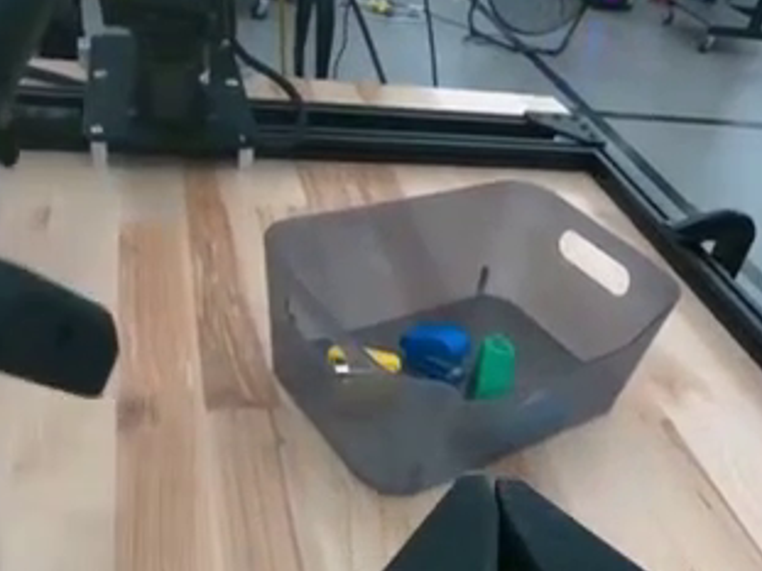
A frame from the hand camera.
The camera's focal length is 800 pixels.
What is the distance between the camera and the grey bin in mm? Digits only. -> 518
For a two-finger grasp, how wide is the grey bin in mm? Digits only. -> 219
